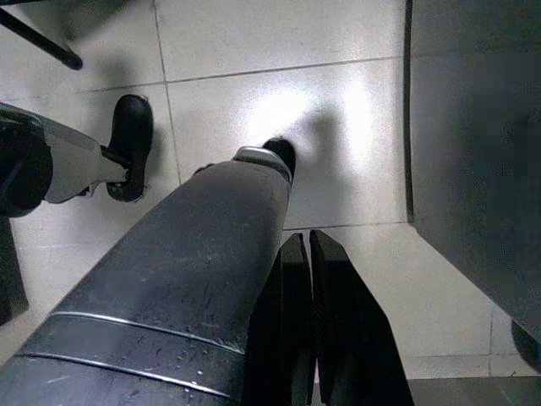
Between pixel <519, 364> and pixel <417, 147>, the one more in the foreground is pixel <417, 147>.
In camera coordinates, pixel <38, 152> has a depth of 32.2 cm.
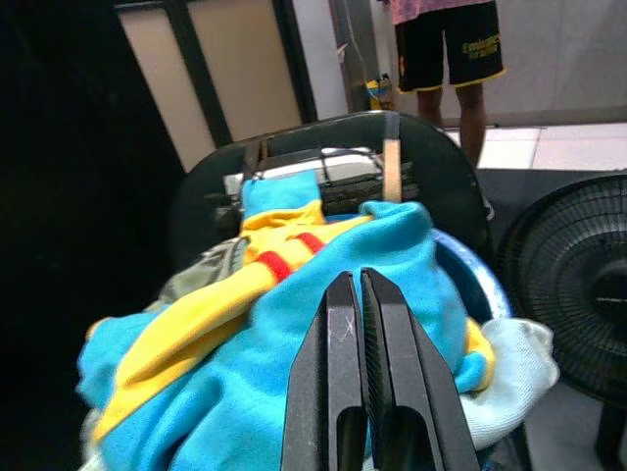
Between pixel <389, 196> and pixel <322, 149>, the one more in the foreground is pixel <389, 196>.
In camera coordinates, pixel <599, 200> has a depth of 50.0 cm.
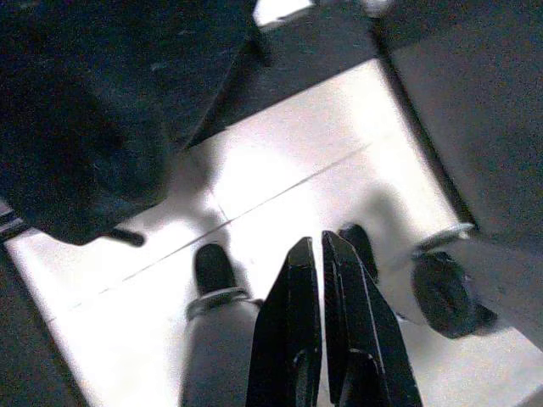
Between pixel <336, 128> and pixel <508, 270>, the one more in the foreground is pixel <508, 270>.
In camera coordinates, pixel <421, 271> has a depth of 35.3 cm.
